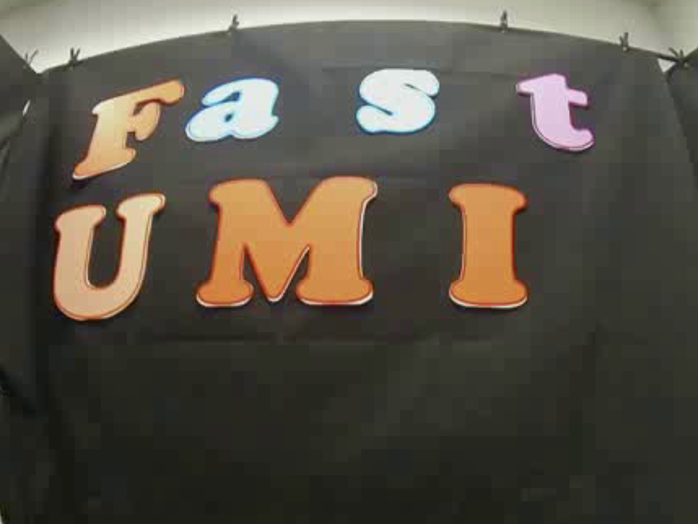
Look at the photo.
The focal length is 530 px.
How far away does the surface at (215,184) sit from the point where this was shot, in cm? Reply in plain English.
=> The distance from the camera to the surface at (215,184) is 130.7 centimetres.
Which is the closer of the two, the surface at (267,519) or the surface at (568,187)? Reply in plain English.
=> Between the surface at (267,519) and the surface at (568,187), the lens is nearest to the surface at (267,519).
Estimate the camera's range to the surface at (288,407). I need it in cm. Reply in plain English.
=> Measured from the camera, the surface at (288,407) is 112.1 centimetres away.
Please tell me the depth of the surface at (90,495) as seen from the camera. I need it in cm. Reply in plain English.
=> The surface at (90,495) lies at roughly 115.4 centimetres from the camera.
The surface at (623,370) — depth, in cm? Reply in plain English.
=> The estimated depth of the surface at (623,370) from the camera is 106.2 centimetres.
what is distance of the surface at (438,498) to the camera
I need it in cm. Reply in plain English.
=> In this image, the depth of the surface at (438,498) is roughly 102.3 centimetres.
